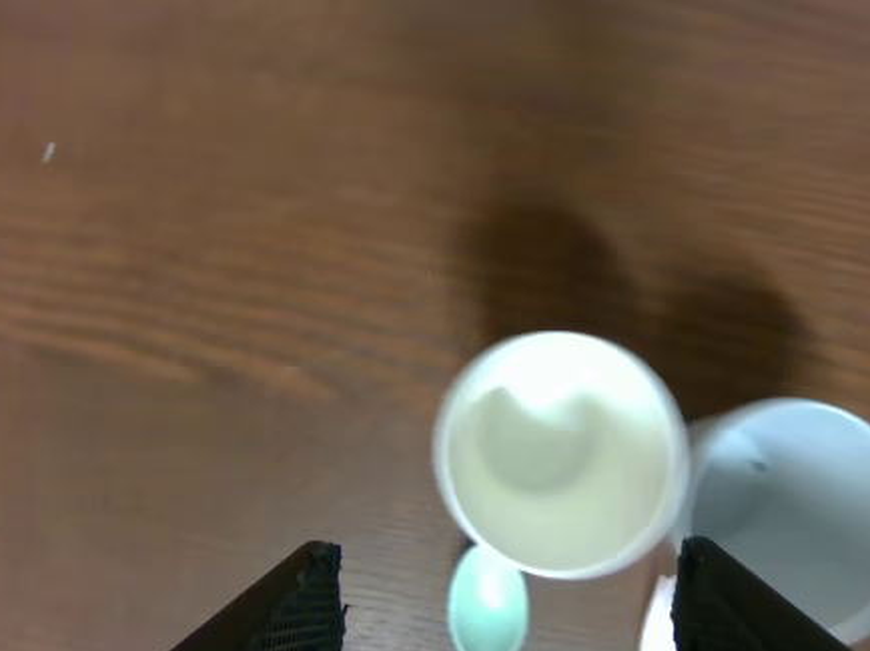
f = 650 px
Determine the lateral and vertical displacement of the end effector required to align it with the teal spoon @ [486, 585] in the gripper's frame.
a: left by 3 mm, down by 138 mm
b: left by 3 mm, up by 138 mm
a
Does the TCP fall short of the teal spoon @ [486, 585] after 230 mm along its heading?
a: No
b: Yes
a
